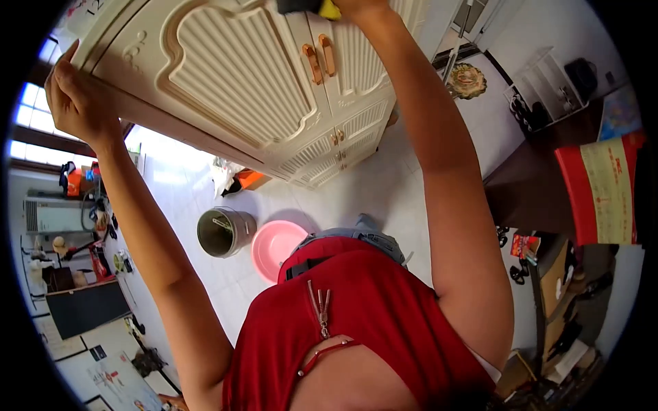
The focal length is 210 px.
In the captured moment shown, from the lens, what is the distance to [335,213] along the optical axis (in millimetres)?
1426

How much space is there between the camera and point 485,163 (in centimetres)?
125.7

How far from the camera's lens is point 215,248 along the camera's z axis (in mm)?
1215

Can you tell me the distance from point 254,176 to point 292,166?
718mm

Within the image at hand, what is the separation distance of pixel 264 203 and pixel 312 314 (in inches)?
52.62

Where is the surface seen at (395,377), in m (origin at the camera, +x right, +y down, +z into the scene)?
(0.059, 0.163, 0.127)

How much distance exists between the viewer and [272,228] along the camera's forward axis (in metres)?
1.398

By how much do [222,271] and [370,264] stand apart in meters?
1.613

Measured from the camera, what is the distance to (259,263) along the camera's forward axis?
1333 mm

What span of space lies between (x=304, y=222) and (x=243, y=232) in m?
0.429

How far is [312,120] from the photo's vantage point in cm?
49.5

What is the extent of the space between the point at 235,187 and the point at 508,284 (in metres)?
1.562

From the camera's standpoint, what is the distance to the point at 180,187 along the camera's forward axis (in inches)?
61.47

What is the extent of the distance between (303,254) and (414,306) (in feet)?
0.881

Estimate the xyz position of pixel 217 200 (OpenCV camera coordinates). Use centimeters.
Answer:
(-89.1, 4.8, 150.6)

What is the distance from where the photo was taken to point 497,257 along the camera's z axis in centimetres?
16.6

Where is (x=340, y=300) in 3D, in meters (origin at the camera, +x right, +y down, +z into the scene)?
(0.014, 0.133, 0.240)

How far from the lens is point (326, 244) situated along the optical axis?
0.420 meters
